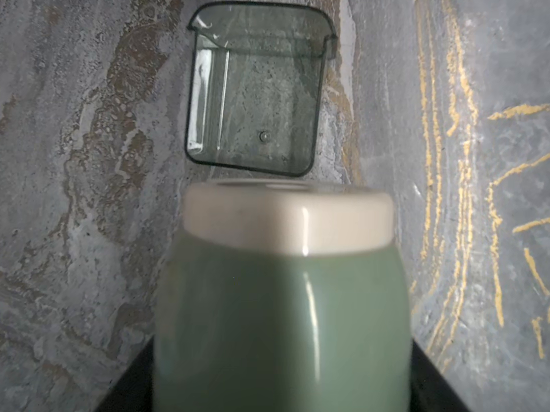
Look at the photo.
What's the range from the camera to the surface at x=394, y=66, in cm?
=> I'd estimate 13.4 cm.
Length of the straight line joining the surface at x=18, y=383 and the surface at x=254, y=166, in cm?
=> About 15.2 cm.
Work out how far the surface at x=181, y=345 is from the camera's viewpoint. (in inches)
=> Somewhere near 2.6 in.
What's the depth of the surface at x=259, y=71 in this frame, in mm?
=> 144 mm.
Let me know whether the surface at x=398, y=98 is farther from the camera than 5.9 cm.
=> yes
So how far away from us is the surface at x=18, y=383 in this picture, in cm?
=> 17.8 cm.
